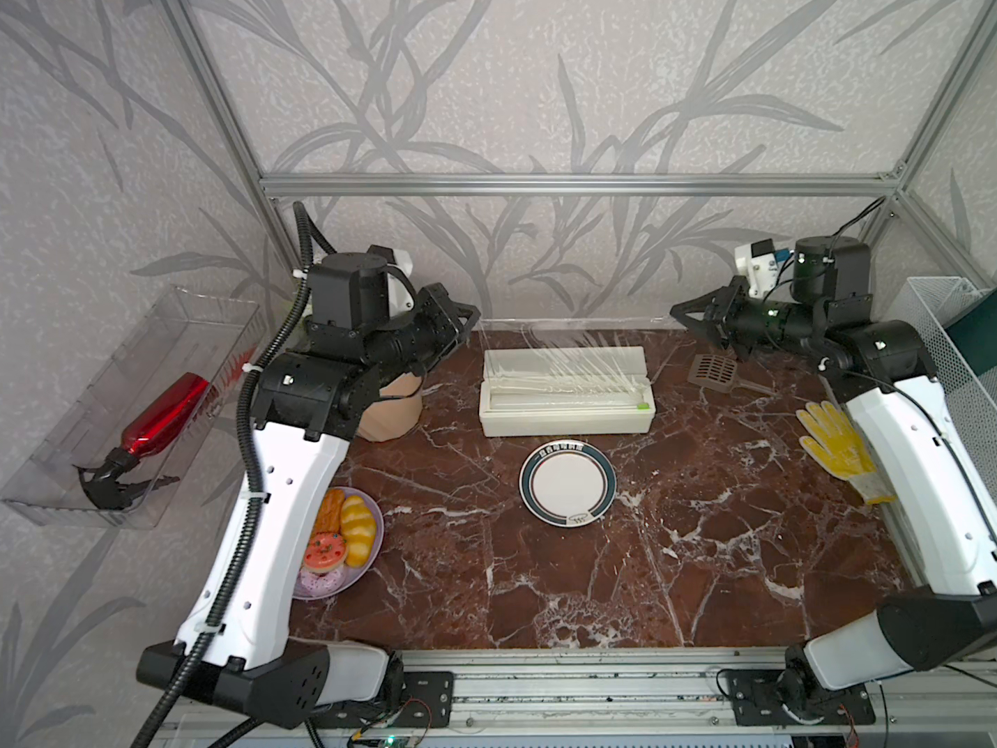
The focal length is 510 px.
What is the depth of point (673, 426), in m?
1.071
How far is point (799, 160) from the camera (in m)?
0.954
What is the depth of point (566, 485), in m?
0.965
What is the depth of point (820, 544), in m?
0.905
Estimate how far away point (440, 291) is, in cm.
56.3
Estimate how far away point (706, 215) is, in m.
1.046
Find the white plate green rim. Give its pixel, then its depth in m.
(568, 482), 0.975 m
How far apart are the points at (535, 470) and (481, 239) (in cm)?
49.1
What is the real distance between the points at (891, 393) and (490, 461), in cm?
71.8
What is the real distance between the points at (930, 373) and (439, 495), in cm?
77.9
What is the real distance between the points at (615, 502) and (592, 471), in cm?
7.6
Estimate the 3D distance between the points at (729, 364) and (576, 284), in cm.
38.8
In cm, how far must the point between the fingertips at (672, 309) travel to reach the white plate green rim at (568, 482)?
43.1
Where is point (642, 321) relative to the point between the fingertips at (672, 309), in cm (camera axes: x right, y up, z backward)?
-4.2, -1.7, 1.2
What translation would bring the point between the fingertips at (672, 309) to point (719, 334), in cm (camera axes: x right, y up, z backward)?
3.7, -4.0, 7.7
